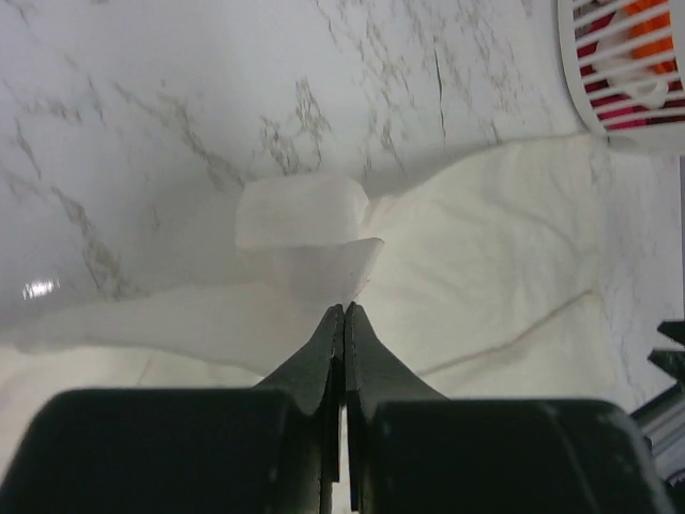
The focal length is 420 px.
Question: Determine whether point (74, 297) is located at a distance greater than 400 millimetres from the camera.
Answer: No.

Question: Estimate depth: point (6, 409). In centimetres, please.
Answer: 26.3

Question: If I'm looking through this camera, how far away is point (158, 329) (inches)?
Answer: 12.0

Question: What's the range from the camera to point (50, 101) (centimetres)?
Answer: 26.7

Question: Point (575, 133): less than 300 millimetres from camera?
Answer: No.

